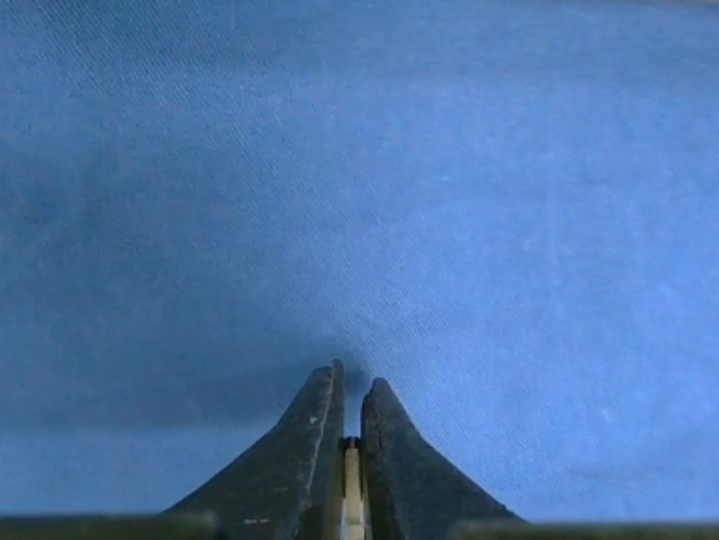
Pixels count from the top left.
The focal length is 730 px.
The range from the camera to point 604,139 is 0.141 metres.
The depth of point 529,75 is 0.135 metres.
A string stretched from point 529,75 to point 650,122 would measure 0.026 metres.
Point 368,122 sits 0.137 metres from the camera.
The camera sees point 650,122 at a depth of 0.141 metres.
